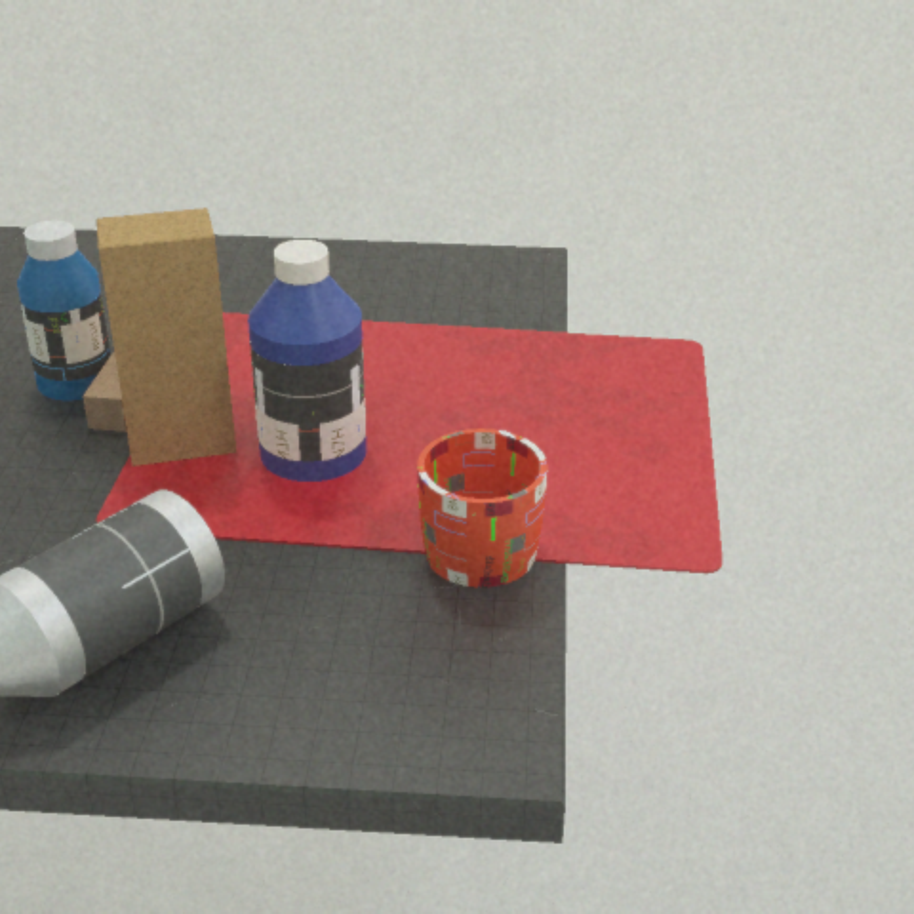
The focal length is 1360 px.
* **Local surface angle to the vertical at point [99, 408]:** 1°
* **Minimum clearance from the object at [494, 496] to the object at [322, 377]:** 7.4 centimetres
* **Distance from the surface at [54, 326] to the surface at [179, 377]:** 11.4 centimetres
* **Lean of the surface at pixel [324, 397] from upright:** 0°
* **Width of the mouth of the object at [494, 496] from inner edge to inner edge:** 6.2 centimetres
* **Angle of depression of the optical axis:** 35°
